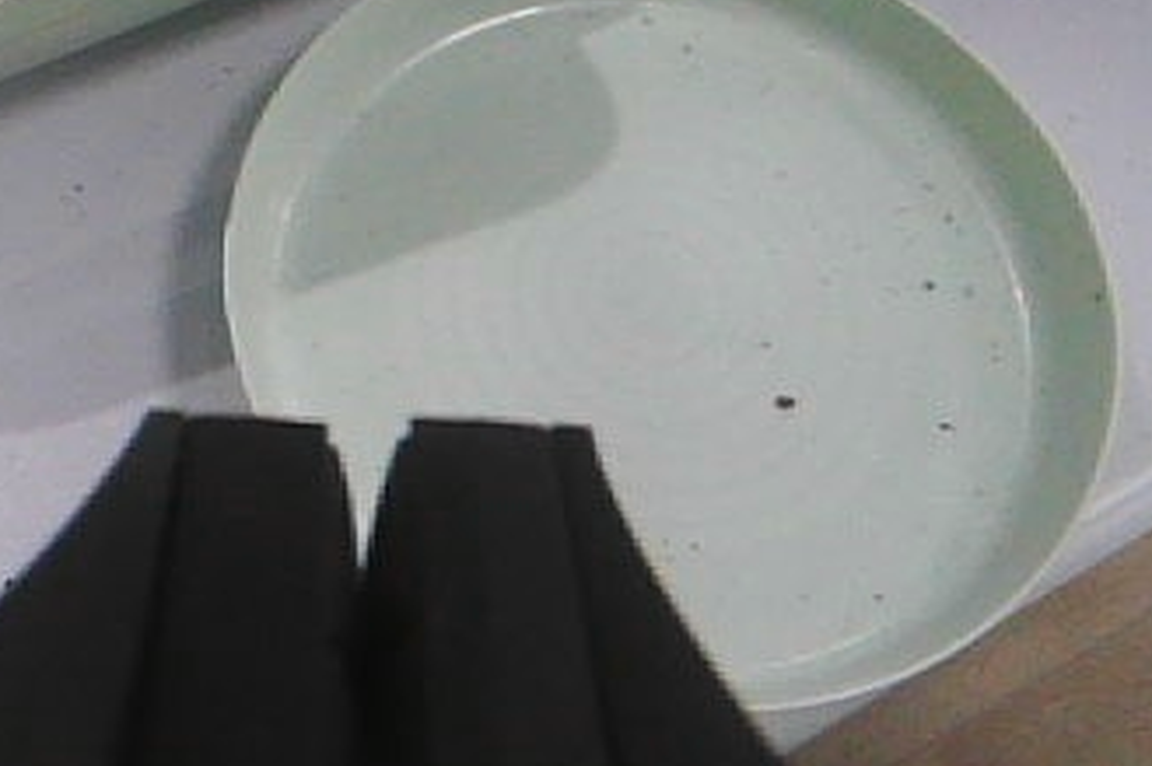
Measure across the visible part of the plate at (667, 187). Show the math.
Actual size ≈ 18.4 cm
Edge pixels: (292, 74), (1088, 486)
Size in pixels = √((1088 − 292)² + (486 − 74)²) = 896 px
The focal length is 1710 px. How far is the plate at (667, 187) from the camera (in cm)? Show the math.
Depth = focal length × actual size / size in pixels = 1710 × 18.4 / 896 = 35.1 cm
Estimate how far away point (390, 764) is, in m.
0.084
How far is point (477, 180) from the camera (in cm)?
38.5
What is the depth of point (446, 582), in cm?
9.5
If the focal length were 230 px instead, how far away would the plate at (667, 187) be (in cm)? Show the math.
Depth = focal length × actual size / size in pixels = 230 × 18.4 / 896 = 4.7 cm
